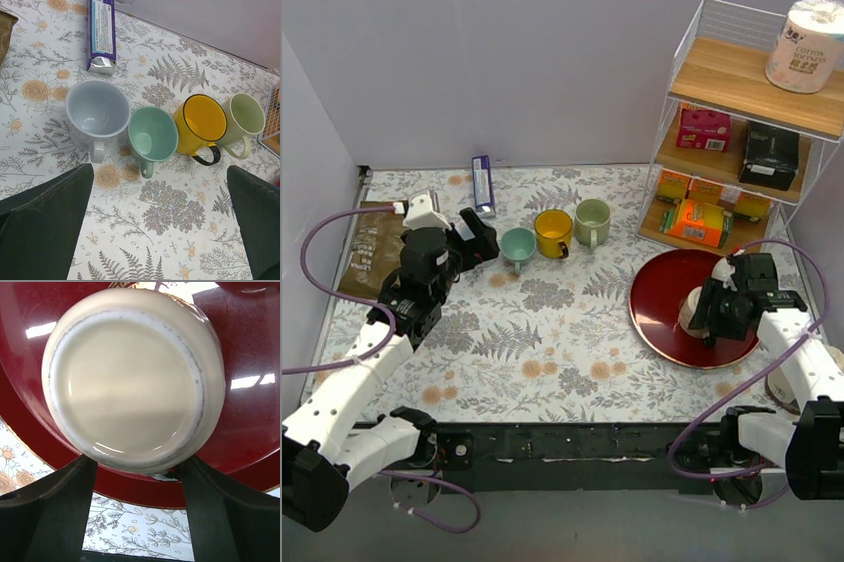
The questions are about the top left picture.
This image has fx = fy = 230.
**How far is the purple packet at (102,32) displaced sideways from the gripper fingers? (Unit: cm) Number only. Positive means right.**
-10.8

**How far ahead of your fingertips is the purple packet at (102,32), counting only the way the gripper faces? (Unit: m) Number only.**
0.334

